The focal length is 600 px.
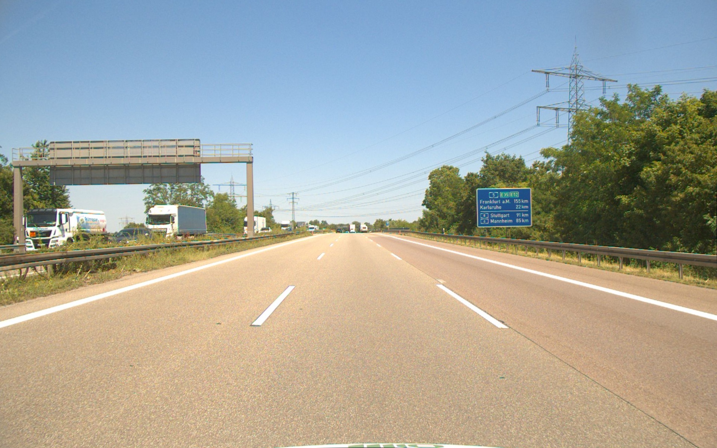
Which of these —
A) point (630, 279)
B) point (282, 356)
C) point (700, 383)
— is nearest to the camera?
point (700, 383)

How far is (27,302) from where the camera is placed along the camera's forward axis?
12.2 meters

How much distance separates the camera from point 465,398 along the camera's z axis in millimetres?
5376

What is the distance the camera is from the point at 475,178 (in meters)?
67.5

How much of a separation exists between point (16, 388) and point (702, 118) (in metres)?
30.3

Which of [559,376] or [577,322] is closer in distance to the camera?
[559,376]

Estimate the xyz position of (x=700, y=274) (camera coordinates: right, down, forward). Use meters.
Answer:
(10.85, 1.67, 19.48)

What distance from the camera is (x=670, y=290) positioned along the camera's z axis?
1420 centimetres

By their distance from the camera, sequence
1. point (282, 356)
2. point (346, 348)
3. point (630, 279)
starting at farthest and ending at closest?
1. point (630, 279)
2. point (346, 348)
3. point (282, 356)

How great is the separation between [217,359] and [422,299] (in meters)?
6.28

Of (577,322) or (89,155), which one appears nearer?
(577,322)

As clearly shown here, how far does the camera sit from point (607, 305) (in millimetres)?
11593

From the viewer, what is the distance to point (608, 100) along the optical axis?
3300 centimetres

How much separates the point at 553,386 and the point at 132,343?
17.0 feet

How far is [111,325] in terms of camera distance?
9254mm

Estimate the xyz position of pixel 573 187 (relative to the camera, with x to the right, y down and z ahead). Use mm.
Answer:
(12819, -1909, 36905)

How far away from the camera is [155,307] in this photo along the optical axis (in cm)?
1130

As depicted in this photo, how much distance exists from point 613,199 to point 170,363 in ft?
98.2

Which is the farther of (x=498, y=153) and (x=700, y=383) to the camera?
(x=498, y=153)

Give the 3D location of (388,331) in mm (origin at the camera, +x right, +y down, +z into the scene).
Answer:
(358, 1541, 8762)

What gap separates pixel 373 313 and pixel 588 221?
87.8 ft

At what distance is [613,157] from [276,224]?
35.5m

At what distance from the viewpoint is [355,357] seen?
6986 mm
